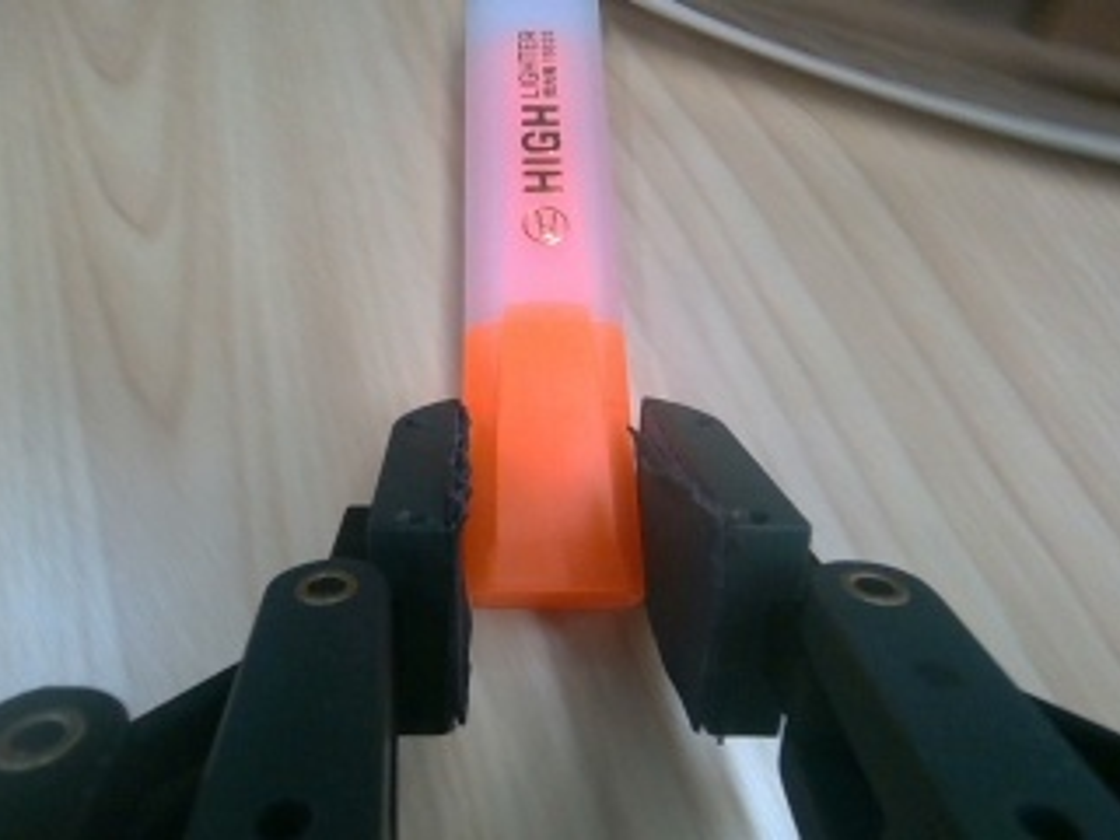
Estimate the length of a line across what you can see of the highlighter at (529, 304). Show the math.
Physical size ≈ 2.0 cm
Opposite edges: (468, 306), (619, 302)
Size in pixels = √((619 − 468)² + (306 − 302)²) = 151 px
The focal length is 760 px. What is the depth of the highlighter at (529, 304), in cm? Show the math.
Distance from the camera = focal length × physical size ÷ size in pixels = 760 × 2.0 ÷ 151 = 10.1 cm
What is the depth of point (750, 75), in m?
0.152
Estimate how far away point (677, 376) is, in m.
0.124
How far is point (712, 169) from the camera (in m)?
0.142
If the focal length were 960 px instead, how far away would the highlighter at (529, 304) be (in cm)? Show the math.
Distance from the camera = focal length × physical size ÷ size in pixels = 960 × 2.0 ÷ 151 = 12.7 cm
